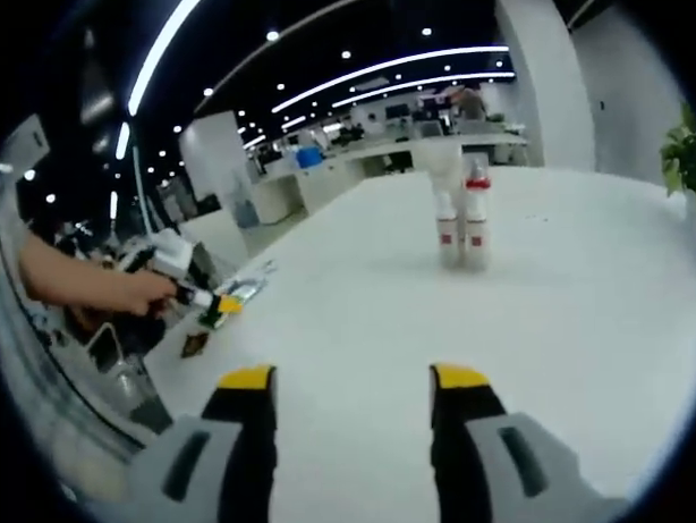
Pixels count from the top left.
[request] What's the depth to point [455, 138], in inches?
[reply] 90.2
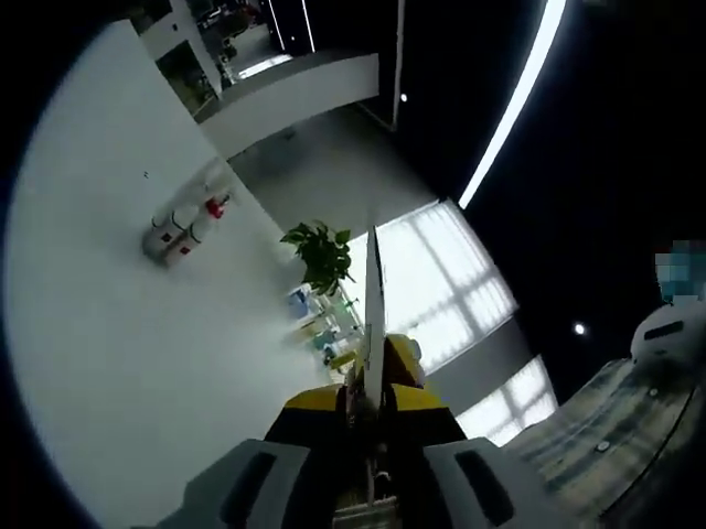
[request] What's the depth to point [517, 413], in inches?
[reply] 86.3
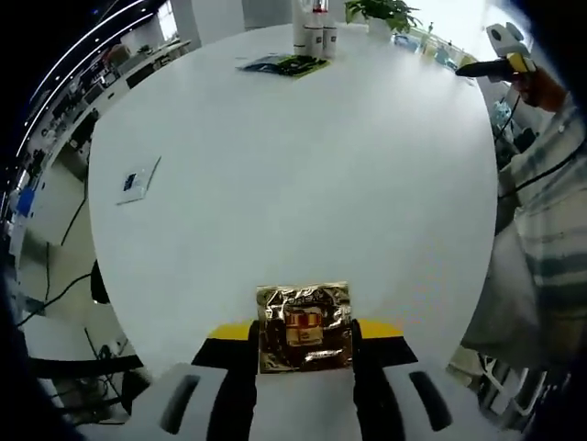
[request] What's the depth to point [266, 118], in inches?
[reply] 7.8
